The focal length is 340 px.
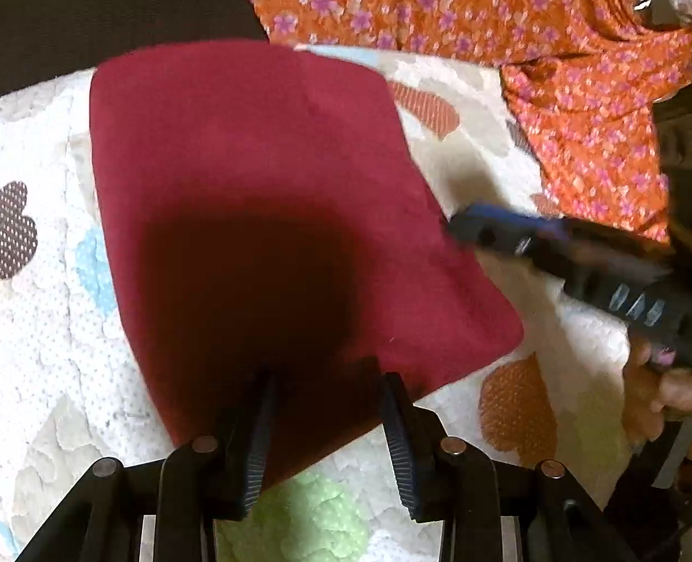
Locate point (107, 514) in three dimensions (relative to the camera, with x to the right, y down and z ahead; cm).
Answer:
(-4.9, 4.7, 4.5)

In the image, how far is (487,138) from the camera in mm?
354

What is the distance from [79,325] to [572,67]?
75.3 cm

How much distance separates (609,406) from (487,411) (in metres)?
0.196

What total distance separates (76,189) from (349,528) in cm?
26.4

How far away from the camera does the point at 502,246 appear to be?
155 millimetres

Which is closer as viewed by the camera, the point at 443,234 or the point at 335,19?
the point at 443,234

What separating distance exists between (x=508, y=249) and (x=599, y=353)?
0.835ft

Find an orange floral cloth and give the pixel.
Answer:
(472, 0)

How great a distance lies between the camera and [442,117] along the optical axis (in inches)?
13.20

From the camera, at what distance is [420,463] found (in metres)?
0.070

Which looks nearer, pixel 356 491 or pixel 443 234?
pixel 356 491

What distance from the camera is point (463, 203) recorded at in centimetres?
28.5

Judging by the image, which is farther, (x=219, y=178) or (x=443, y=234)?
(x=443, y=234)

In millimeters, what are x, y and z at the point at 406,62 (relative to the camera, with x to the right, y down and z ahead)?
(81, -285, 376)

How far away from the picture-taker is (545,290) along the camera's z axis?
288 millimetres

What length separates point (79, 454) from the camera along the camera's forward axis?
11.6cm

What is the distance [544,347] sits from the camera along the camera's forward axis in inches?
9.90

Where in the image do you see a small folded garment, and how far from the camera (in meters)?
[265, 216], 0.155 meters
